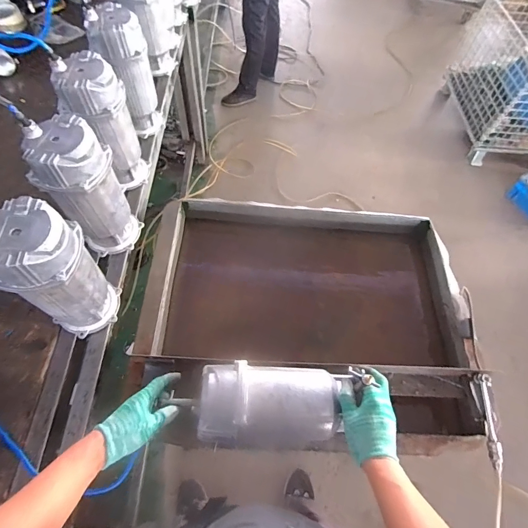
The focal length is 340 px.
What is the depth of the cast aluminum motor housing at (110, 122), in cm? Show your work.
Opposite edges: (84, 50), (127, 190)
Real size ≈ 34.9 cm
Size in pixels = √((127 − 84)² + (190 − 50)²) = 146 px
Distance from the camera = focal length × real size / size in pixels = 340 × 34.9 / 146 = 81.3 cm
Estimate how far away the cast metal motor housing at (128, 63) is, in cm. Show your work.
Opposite edges: (103, 2), (148, 137)
Real size ≈ 38.3 cm
Size in pixels = √((148 − 103)² + (137 − 2)²) = 142 px
Distance from the camera = focal length × real size / size in pixels = 340 × 38.3 / 142 = 91.7 cm
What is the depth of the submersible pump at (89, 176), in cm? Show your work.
Opposite edges: (26, 126), (133, 248)
Real size ≈ 34.1 cm
Size in pixels = √((133 − 26)² + (248 − 126)²) = 162 px
Distance from the camera = focal length × real size / size in pixels = 340 × 34.1 / 162 = 71.6 cm
